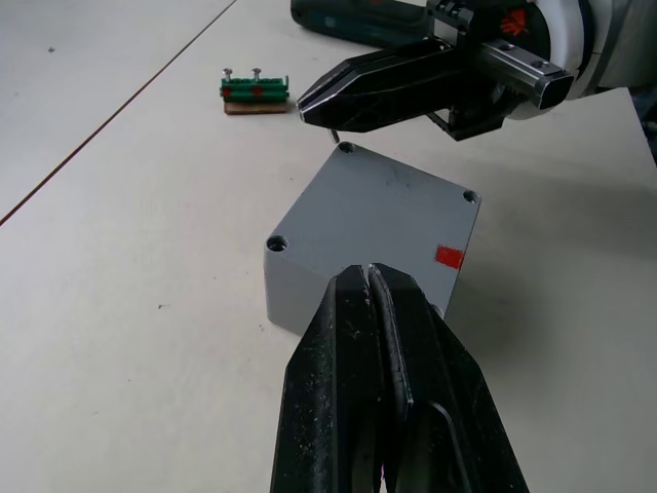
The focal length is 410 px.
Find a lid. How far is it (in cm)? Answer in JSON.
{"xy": [376, 222], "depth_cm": 15.7}
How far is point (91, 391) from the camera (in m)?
0.17
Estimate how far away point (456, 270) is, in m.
0.15
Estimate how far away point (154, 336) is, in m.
0.18
